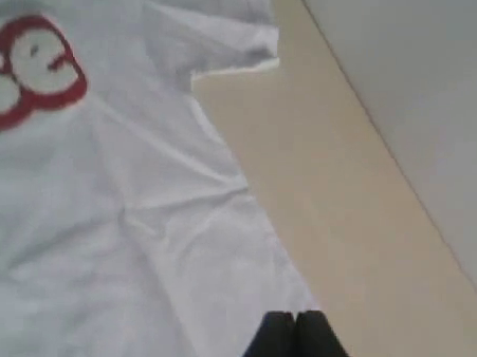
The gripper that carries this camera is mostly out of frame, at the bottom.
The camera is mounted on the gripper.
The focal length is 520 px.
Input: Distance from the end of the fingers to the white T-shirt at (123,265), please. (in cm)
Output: 27.4 cm.
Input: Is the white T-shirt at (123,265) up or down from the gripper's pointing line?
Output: Down.
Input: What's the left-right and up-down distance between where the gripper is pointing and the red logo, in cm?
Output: Left 17.4 cm / up 3.6 cm.
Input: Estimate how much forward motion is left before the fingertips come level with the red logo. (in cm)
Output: 24.9 cm.
